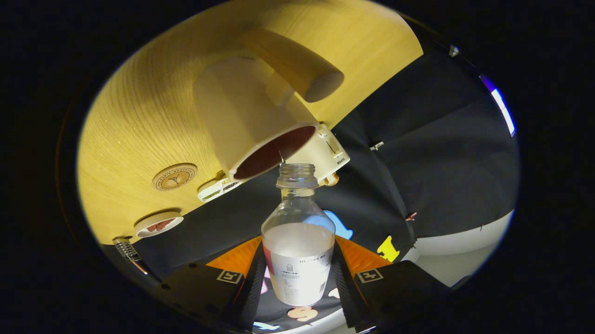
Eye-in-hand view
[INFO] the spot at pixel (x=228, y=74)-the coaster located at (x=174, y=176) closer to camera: The spot at pixel (x=228, y=74).
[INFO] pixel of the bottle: (x=298, y=250)
